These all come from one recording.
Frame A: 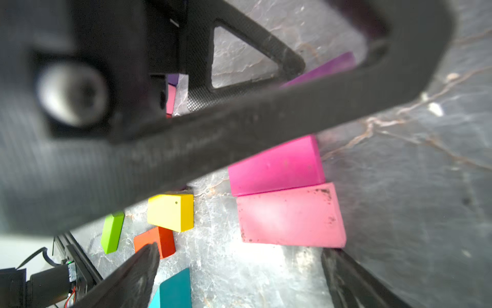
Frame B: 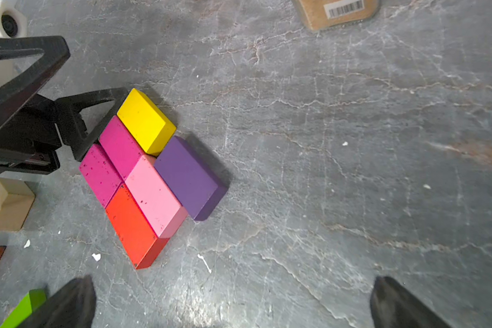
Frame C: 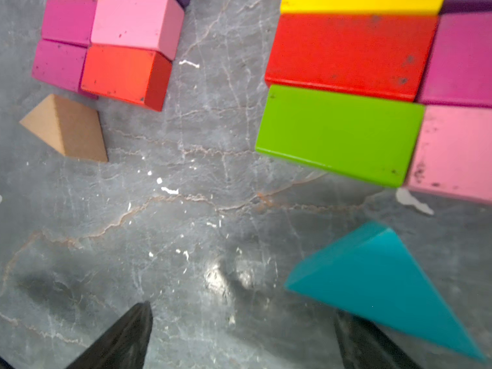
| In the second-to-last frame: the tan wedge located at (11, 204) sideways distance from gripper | Left by 24.2 centimeters. |
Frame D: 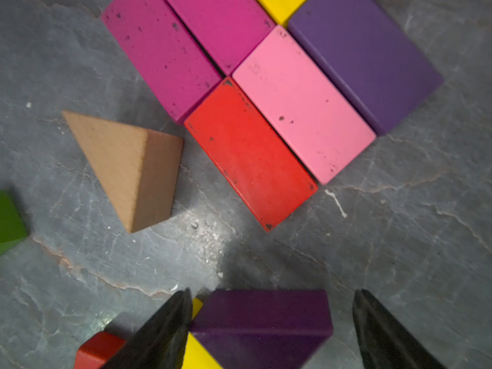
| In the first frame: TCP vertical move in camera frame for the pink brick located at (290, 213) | Up. |
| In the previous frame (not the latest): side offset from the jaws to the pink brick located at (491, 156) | Right by 8.1 centimeters. |
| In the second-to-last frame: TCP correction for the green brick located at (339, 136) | Right by 3.8 centimeters / up by 6.6 centimeters. |
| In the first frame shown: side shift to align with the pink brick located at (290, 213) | Right by 2.7 centimeters. |
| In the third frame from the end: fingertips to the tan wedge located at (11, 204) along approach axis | 18.1 centimeters. |
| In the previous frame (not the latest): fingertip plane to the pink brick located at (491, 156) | 0.7 centimeters. |
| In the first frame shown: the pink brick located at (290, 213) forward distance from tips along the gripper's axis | 0.9 centimeters. |
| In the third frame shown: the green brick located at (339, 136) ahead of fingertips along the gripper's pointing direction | 2.7 centimeters. |
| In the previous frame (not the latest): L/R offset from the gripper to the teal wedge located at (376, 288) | Right by 4.2 centimeters. |
